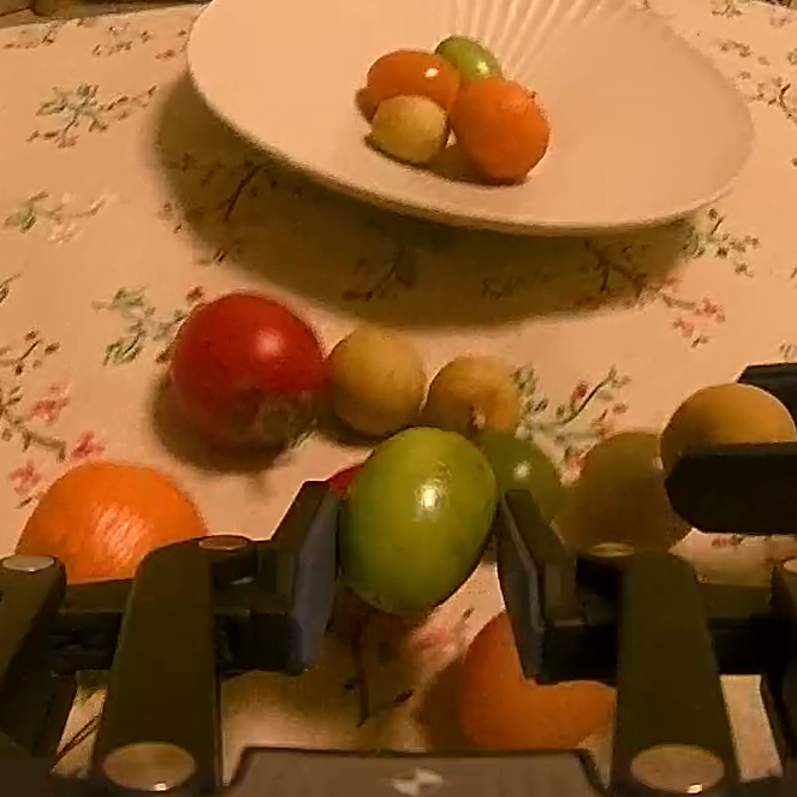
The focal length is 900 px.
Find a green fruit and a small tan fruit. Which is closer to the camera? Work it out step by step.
Green fruit: at (418, 511), depth ≈ 14.6 cm
Small tan fruit: at (379, 376), depth ≈ 22.5 cm
Comparison: 14.6 < 22.5
Answer: green fruit
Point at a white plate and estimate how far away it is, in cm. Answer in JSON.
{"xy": [653, 137], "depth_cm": 33.4}
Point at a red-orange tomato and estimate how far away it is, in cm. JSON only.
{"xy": [505, 712], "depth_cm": 15.9}
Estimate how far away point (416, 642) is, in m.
0.190
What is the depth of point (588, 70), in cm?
37.1
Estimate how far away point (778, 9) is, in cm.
53.6
